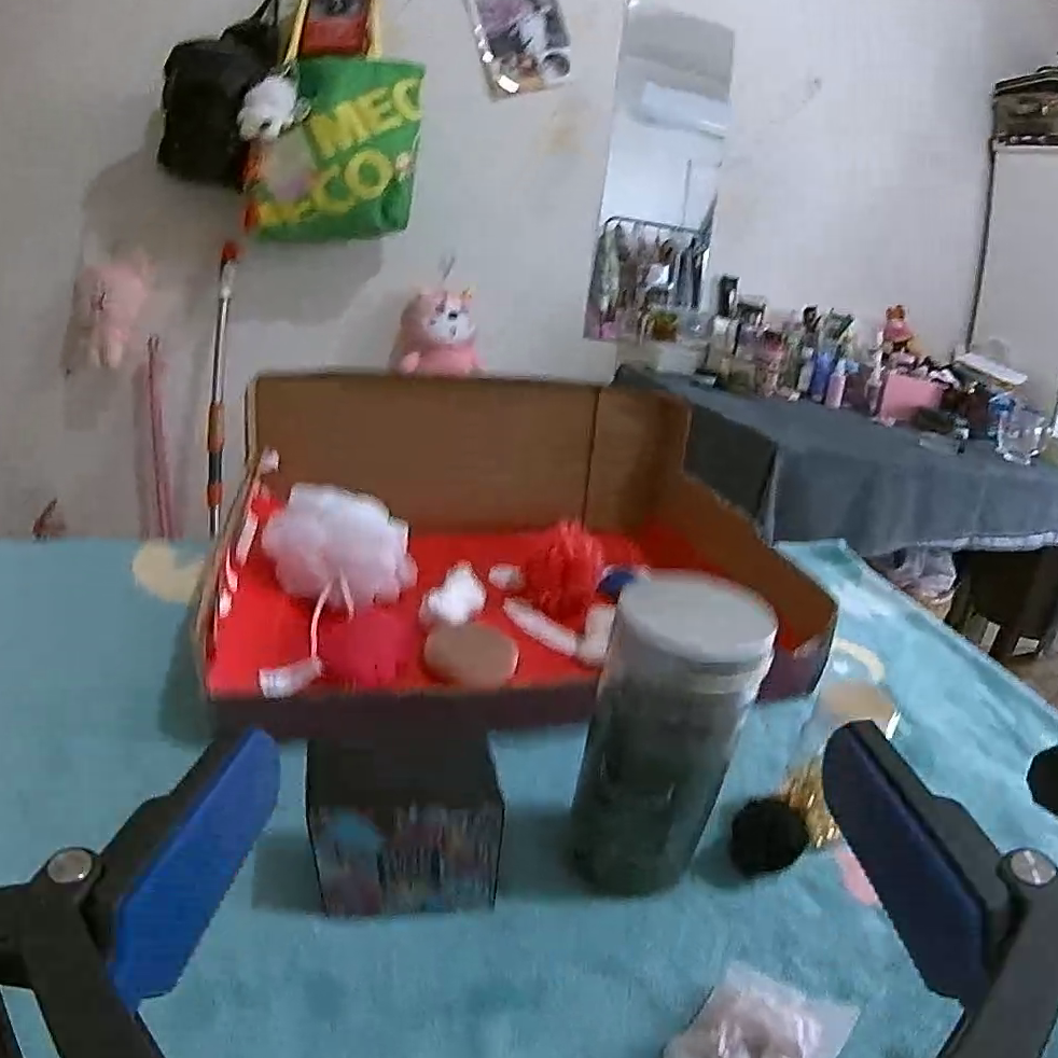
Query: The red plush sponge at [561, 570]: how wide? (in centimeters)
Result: 5.1 cm.
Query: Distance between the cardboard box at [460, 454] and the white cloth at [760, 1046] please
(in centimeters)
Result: 46.2 cm.
